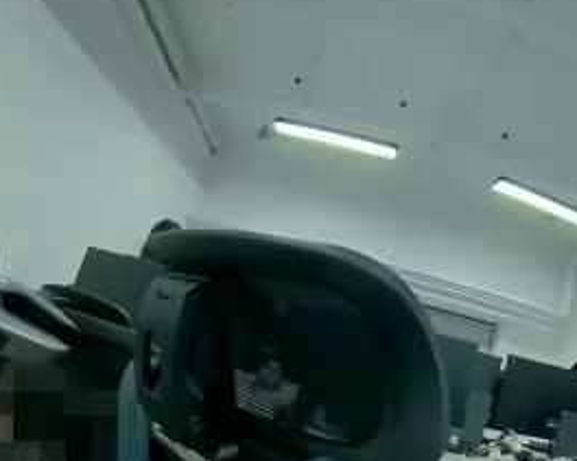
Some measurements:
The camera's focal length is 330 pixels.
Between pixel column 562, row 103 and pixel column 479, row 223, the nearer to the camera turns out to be pixel column 562, row 103.
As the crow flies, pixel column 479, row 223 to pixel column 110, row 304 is 4.15 m.
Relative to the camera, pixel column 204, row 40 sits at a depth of 3.15 m.
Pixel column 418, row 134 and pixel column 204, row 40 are 2.27 m apart.
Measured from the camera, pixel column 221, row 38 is 3.07 m away.
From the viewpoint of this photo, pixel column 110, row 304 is 0.77 m away.
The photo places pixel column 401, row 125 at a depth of 3.35 m.
